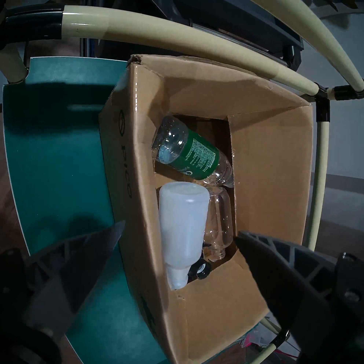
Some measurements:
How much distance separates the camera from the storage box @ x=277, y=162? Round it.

25 cm.

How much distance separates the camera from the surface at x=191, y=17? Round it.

21 cm.

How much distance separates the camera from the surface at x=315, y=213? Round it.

41 cm.

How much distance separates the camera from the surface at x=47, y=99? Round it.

19 cm.

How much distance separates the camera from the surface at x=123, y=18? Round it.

12 cm.

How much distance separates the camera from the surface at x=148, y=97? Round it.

11 cm.

